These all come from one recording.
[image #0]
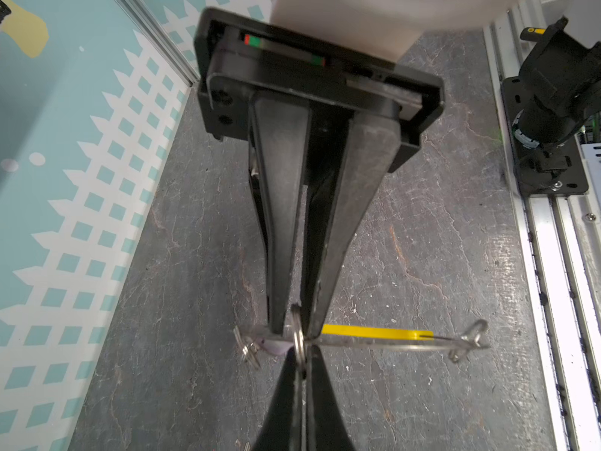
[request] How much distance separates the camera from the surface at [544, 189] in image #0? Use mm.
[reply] Around 334 mm.
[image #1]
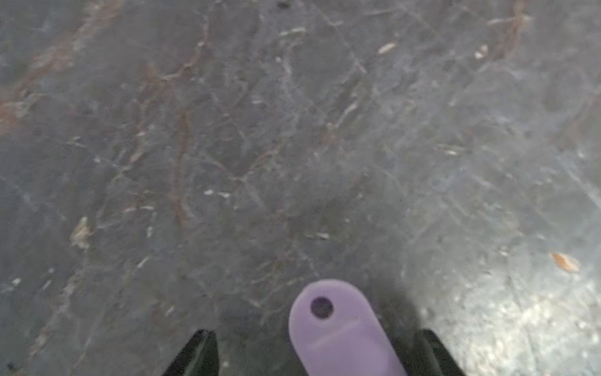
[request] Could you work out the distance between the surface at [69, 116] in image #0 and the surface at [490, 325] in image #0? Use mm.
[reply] Straight line: 773 mm.
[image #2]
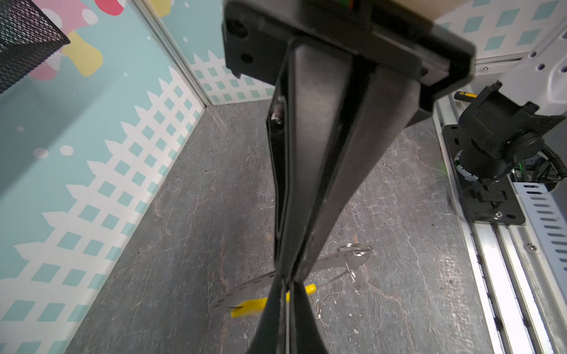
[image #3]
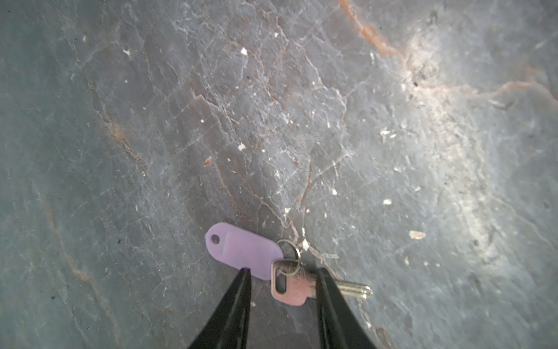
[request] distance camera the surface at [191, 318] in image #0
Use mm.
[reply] 463 mm.
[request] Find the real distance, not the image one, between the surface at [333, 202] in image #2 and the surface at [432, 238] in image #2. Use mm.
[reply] 348 mm or so.
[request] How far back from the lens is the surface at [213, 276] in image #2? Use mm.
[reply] About 390 mm.
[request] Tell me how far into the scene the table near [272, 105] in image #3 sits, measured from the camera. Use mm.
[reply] Close to 112 mm.
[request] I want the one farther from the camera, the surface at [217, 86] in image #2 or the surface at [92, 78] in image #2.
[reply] The surface at [217, 86] in image #2, by depth.
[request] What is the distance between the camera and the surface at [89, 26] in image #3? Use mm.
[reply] It's roughly 152 mm from the lens.
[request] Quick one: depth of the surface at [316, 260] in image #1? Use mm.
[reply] 104 mm.
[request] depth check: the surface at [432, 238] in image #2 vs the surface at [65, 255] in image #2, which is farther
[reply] That's the surface at [65, 255] in image #2.
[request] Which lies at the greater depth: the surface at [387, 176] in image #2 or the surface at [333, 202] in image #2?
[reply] I think the surface at [387, 176] in image #2.
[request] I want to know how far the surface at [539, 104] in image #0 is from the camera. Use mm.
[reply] Estimated at 313 mm.
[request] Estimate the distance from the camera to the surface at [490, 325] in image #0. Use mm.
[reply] Around 316 mm.
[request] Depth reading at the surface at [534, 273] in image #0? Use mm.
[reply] Approximately 322 mm.
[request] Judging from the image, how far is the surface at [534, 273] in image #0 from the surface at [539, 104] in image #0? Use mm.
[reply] roughly 202 mm
